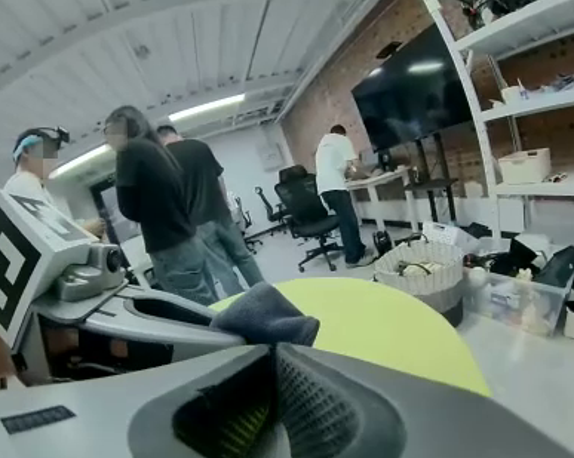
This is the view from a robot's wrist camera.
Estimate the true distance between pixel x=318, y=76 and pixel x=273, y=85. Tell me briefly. The actual distance between pixel x=318, y=76 and pixel x=273, y=85 is close to 0.86m.
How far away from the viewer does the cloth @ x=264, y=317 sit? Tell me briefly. The depth of the cloth @ x=264, y=317 is 0.16m.
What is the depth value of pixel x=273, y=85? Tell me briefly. The range from the camera to pixel x=273, y=85 is 3.80m.
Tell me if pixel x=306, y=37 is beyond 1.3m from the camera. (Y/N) Y
